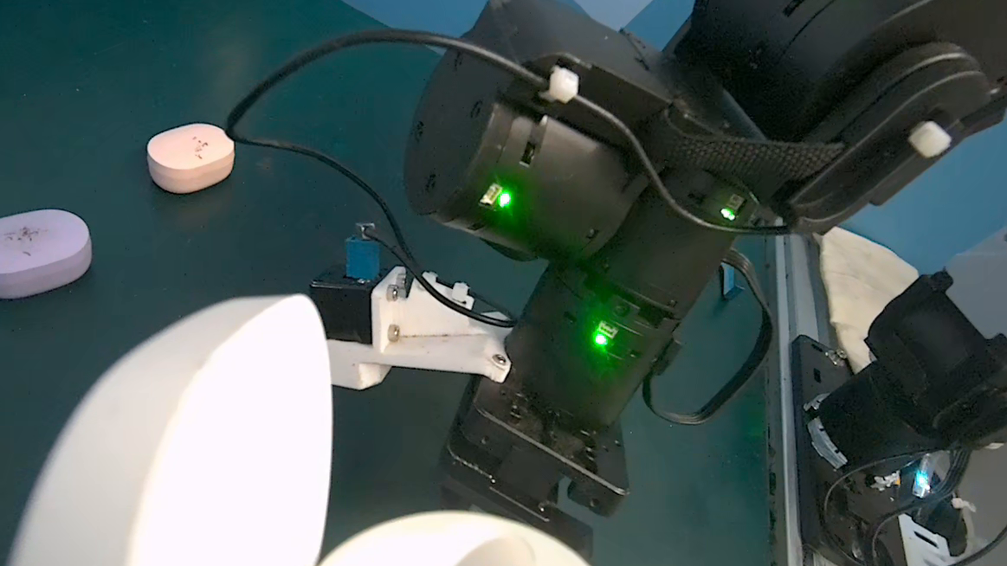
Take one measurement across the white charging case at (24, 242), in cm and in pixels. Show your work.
Actual size ≈ 4.2 cm
Opposite edges: (17, 214), (37, 293)
Size in pixels = √((37 − 17)² + (293 − 214)²) = 81 px
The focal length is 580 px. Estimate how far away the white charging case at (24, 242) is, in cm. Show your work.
Distance = focal length × actual size / size in pixels = 580 × 4.2 / 81 = 30.1 cm
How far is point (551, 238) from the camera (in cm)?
19.1
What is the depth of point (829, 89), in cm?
17.1
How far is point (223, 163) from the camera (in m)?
0.408
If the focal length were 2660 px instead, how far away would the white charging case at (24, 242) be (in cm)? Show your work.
Distance = focal length × actual size / size in pixels = 2660 × 4.2 / 81 = 137.9 cm
